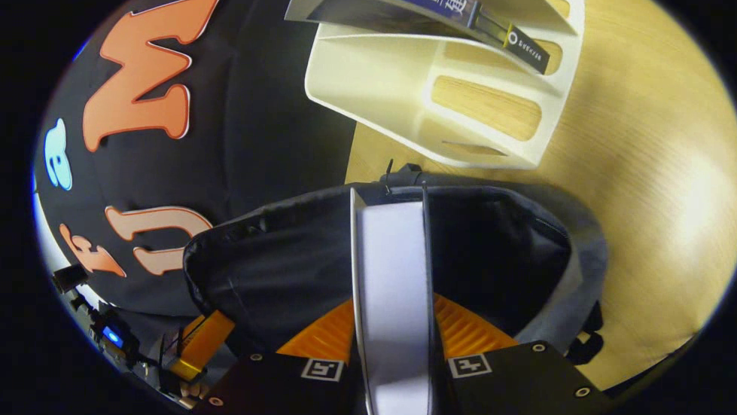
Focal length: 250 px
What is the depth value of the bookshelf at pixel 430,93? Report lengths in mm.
317 mm.
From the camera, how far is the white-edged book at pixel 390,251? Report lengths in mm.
116 mm.
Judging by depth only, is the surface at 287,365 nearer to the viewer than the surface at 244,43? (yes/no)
Yes.
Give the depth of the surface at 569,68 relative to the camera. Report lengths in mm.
135 mm.
